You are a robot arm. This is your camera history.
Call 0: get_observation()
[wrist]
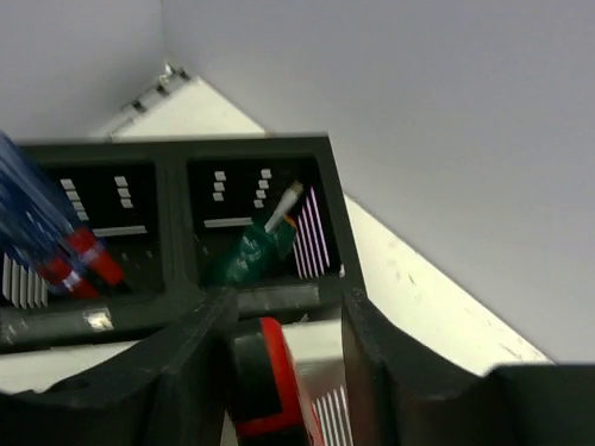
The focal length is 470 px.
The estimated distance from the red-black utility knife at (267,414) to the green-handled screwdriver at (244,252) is 175 mm.
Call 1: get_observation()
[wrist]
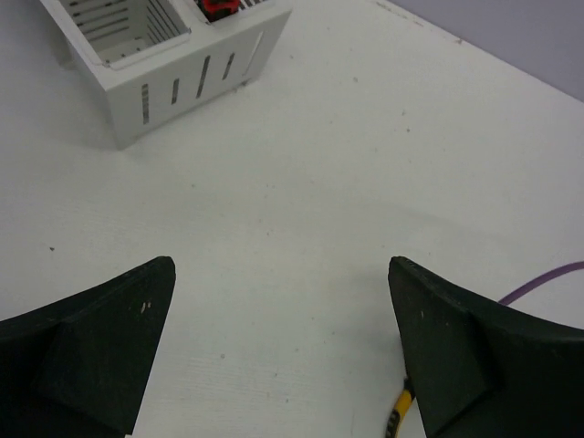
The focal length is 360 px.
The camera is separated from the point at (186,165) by 402 mm.
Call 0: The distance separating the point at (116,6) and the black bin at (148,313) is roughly 280 mm.
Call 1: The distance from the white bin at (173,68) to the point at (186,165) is 125 mm.
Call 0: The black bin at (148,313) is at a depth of 217 mm.
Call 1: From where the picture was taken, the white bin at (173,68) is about 296 mm away.
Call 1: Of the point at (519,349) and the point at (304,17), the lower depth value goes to the point at (519,349).
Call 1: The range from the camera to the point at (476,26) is 577 mm.
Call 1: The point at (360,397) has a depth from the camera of 434 mm.
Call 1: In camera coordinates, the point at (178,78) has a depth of 317 mm.
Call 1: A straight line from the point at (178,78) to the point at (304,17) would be 263 mm long.
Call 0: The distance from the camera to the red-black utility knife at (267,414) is 113 mm.
